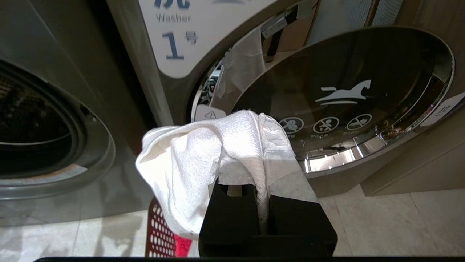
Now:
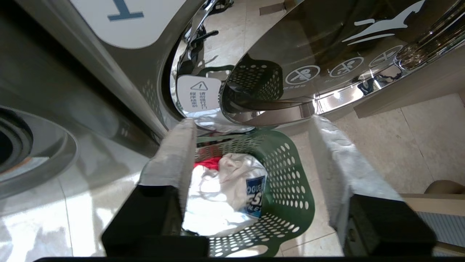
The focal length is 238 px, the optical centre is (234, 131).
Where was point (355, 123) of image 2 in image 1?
[361, 200]
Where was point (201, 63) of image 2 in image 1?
[214, 98]
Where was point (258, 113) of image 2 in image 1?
hidden
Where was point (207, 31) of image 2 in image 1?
[219, 78]
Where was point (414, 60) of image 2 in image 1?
[393, 134]
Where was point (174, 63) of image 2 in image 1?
[197, 95]
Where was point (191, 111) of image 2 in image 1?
hidden
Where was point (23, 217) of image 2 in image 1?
[39, 231]
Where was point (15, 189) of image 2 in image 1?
[51, 191]
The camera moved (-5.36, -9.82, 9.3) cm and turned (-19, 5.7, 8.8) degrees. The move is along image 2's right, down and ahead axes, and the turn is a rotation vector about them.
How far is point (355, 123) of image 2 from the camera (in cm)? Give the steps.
In image 1: (361, 200)
Lens distortion: small
With the camera's turn undone = (361, 200) rotated by (19, -5.7, -8.8) degrees = (332, 101)
Disparity in x = 332 − 355 = -23 px
Pixels from centre = 332 − 234 = 98 px
Depth = (focal length × move right − pixels from centre × move ahead) / disparity = (238 × (-5.36) − 98 × 9.3) / (-23) = (-1275.68 − 911.4) / (-23) = -2187.08 / (-23) = 95.1 cm
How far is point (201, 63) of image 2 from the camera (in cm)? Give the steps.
In image 1: (214, 98)
Lens distortion: small
With the camera's turn undone = (214, 98) rotated by (19, -5.7, -8.8) degrees = (174, 15)
Disparity in y = 15 − 63 = -48 px
Pixels from centre = 15 − 131 = -116 px
Depth = (focal length × move down − pixels from centre × move ahead) / disparity = (238 × (-9.82) − (-116) × 9.3) / (-48) = (-2337.16 − (-1078.8)) / (-48) = -1258.36 / (-48) = 26.2 cm
